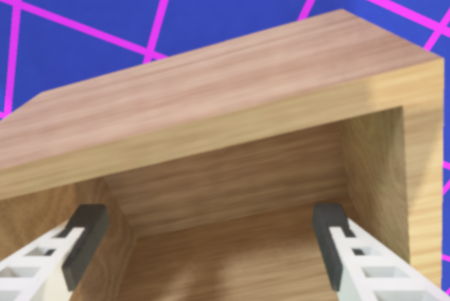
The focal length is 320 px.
If the jaws kept going straight ahead, would they pass within 1 centimeter of the bin at 233,195?
=> No
What is the remaining forward travel for the fingers to reach the bin at 233,195?
=> It's 4.5 centimeters.
Estimate the straight-line distance from the gripper tips to the point at 256,225.
=> Close to 5.6 centimeters.
Is the point at 33,94 left or right of the gripper, and by how much?
=> For the point at 33,94: 7.9 centimeters left.
